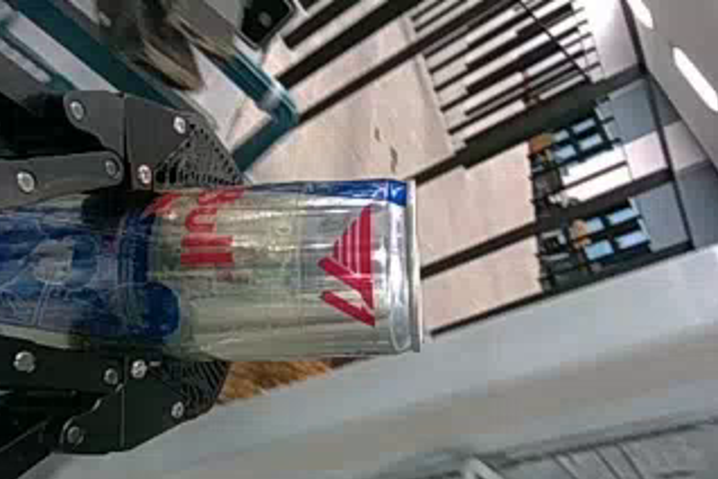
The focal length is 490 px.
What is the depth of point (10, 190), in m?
0.096
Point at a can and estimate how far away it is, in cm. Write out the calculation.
Location: (263, 272)
Edges: (197, 190), (206, 357)
Size in pixels = sqrt((206 - 197)**2 + (357 - 190)**2) = 167 px
True size ~ 4.7 cm
Depth = focal length * true size / size in pixels = 490 * 4.7 / 167 = 13.8 cm
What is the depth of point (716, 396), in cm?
24.6
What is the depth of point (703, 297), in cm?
21.2
